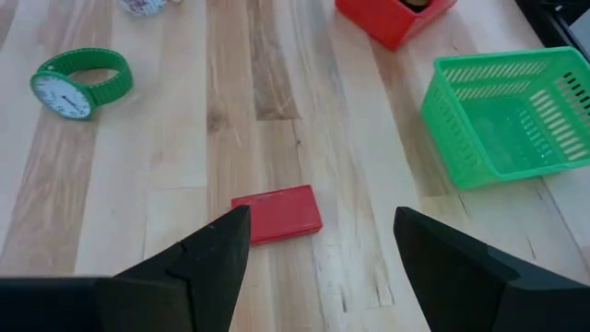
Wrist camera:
- Give me the signed offset of the green wristwatch from the camera along each of the axes x forward, y right, z up, in cm.
= 23.1, -17.4, 5.4
